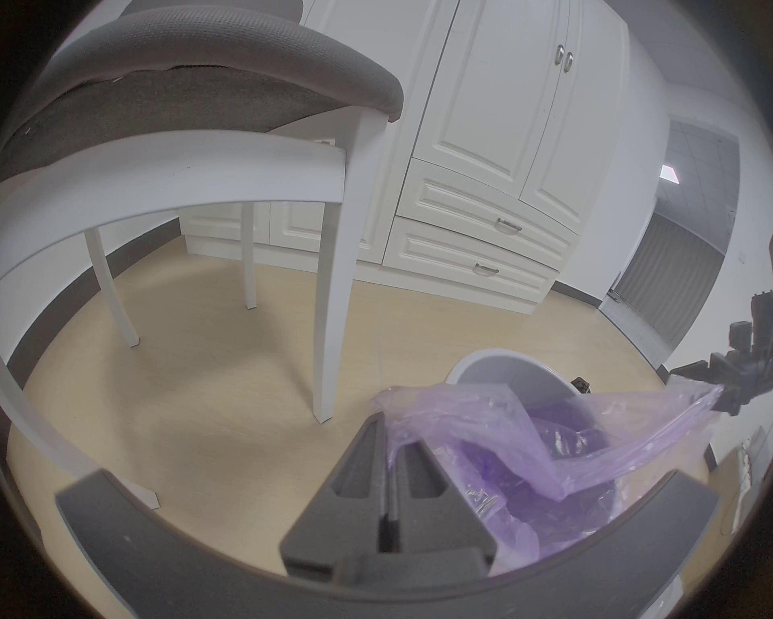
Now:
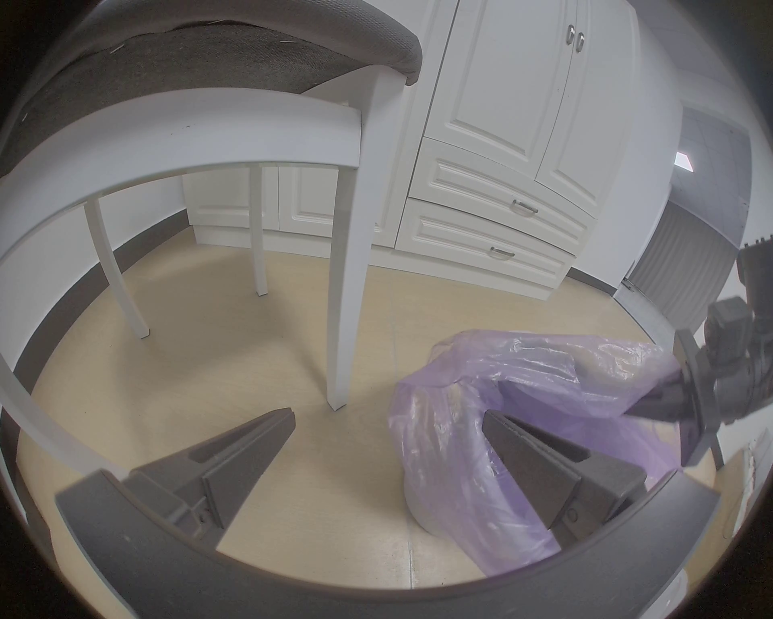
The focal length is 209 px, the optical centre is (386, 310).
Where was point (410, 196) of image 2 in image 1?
[397, 214]
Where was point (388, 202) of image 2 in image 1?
[376, 219]
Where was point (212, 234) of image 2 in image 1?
[203, 245]
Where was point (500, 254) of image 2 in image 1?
[484, 270]
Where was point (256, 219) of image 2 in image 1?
[247, 232]
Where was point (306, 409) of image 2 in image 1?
[293, 422]
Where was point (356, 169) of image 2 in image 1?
[341, 205]
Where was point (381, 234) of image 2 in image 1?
[369, 251]
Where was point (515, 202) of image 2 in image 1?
[499, 220]
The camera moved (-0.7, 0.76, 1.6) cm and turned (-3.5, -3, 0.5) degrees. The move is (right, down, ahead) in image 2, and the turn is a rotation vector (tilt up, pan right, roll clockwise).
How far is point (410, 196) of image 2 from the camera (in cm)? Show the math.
In image 1: (397, 214)
Lens distortion: too large to triangulate
Depth by eye ≈ 58.3 cm
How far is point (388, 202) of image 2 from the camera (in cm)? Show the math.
In image 1: (376, 219)
Lens distortion: too large to triangulate
Depth by eye ≈ 59.9 cm
